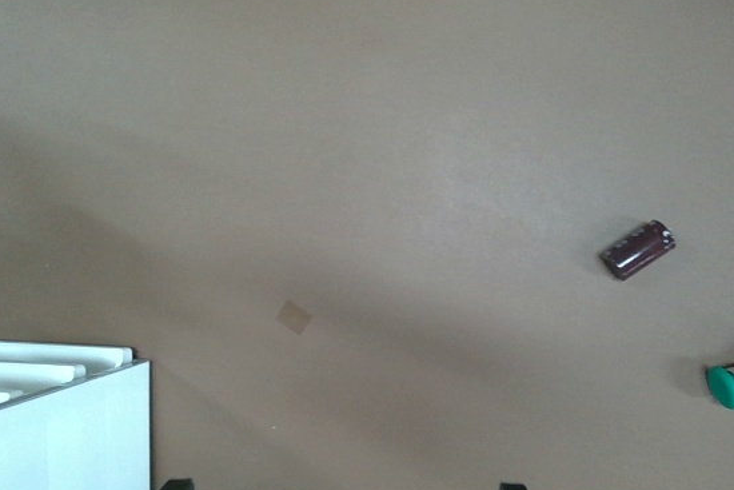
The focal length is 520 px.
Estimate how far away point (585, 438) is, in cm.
48.4
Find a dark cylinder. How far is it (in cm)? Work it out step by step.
Location: (638, 249)
Edges: (608, 268), (668, 229)
Apparent size = √((668 − 608)² + (268 − 229)²) = 72 px
Real size ≈ 5.7 cm
Distance from the camera = focal length × real size ÷ apparent size = 520 × 5.7 ÷ 72 = 41.2 cm
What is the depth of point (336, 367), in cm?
51.0
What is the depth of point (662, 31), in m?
0.434
